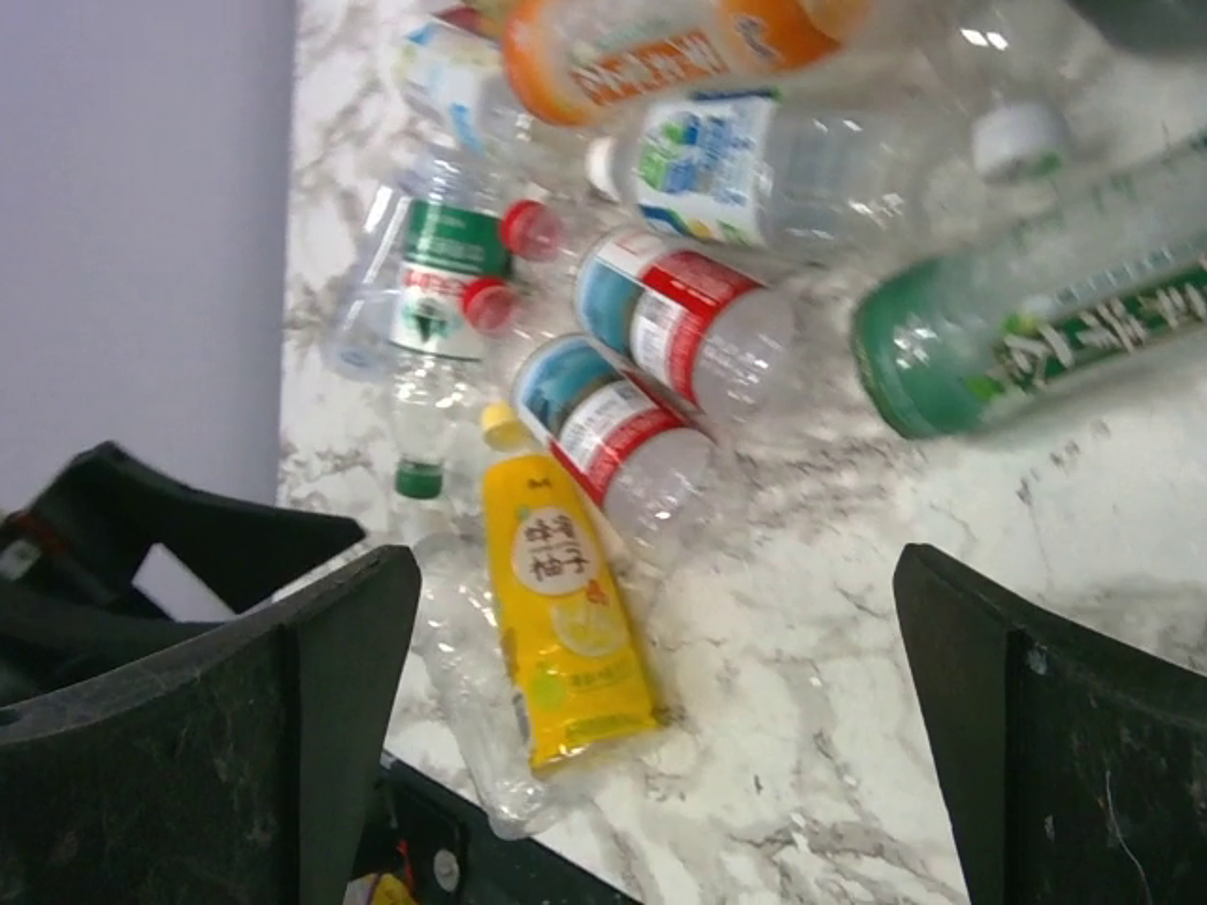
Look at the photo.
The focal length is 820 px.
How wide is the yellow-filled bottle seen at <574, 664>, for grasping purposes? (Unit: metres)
Probably around 0.062 metres.
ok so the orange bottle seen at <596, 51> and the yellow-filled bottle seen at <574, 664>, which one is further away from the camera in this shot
My answer is the yellow-filled bottle.
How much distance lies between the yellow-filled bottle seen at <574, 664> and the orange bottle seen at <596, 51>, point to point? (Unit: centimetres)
Straight line: 28.3 centimetres.
